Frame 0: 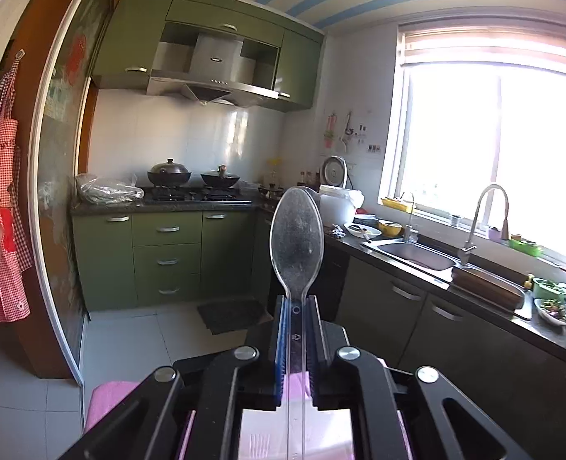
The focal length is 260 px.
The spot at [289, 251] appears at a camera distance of 0.13 m.
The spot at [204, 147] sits 1.97 m from the camera.
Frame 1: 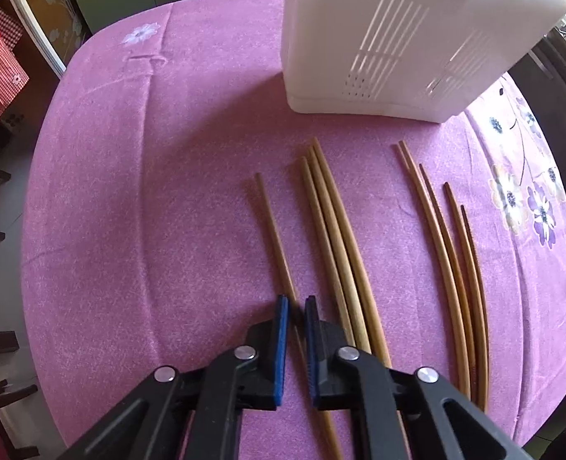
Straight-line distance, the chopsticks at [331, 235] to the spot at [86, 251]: 0.15 m.
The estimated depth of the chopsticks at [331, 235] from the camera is 0.14 m.
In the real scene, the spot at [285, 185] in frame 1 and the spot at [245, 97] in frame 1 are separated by 0.07 m, point to point.
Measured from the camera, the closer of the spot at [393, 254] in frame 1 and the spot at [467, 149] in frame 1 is the spot at [393, 254] in frame 1.
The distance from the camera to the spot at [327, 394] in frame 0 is 0.06 m.
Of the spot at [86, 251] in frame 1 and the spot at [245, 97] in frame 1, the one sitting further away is the spot at [245, 97] in frame 1.
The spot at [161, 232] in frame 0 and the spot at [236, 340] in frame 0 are 0.83 m apart.
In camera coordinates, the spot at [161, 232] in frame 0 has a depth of 1.47 m.
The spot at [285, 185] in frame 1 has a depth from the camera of 0.14 m.
